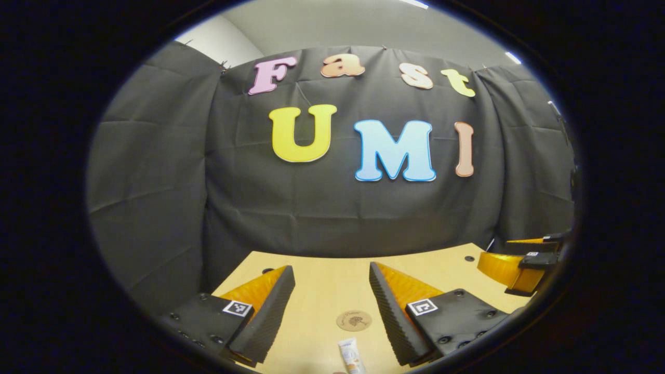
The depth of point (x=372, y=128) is 75 cm.
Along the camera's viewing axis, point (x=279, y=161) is 78 cm out.
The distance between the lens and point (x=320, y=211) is 77 cm.
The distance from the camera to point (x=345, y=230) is 77 cm.
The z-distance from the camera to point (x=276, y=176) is 78 cm.
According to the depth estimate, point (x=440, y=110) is 71 cm from the camera.
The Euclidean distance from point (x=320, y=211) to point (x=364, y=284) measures 42 cm.
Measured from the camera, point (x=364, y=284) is 51 cm away.
